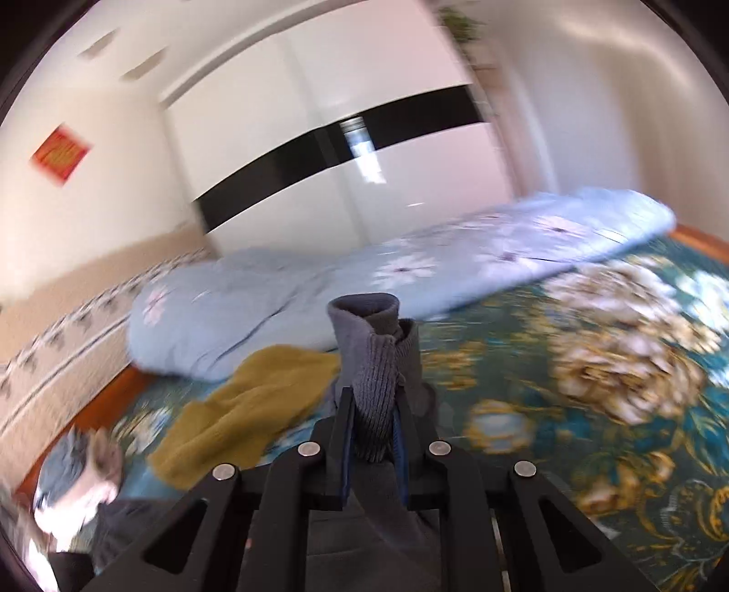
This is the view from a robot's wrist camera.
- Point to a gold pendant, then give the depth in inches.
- I'd need a view that shows the gold pendant, and this one doesn't.
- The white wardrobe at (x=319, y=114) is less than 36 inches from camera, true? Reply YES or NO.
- NO
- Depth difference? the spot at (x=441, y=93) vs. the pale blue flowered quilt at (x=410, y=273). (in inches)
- The spot at (x=441, y=93) is 20.5 inches farther back.
